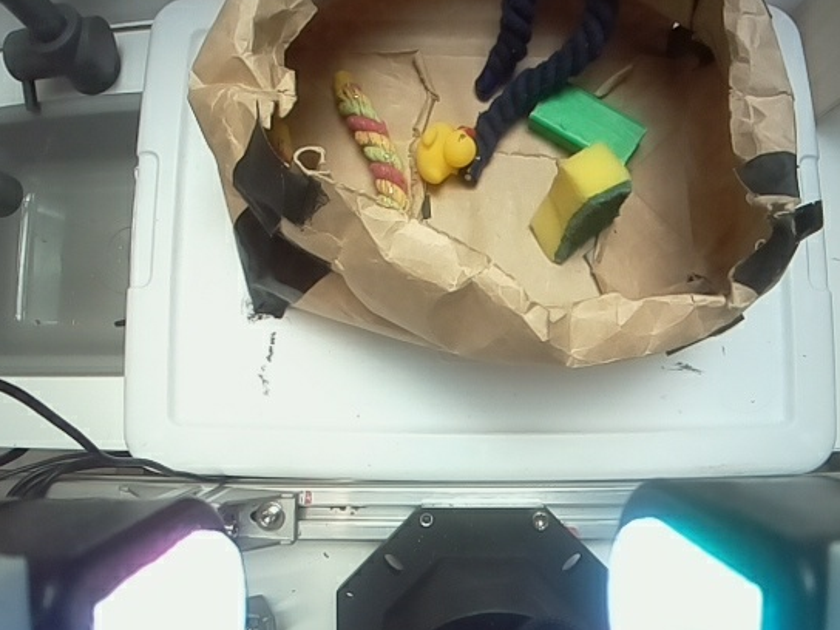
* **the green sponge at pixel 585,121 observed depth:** 27.9 centimetres
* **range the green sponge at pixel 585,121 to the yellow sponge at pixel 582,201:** 6.7 centimetres
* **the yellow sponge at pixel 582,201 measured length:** 6.4 centimetres
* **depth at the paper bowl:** 17.5 centimetres
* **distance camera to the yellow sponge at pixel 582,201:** 24.4 centimetres
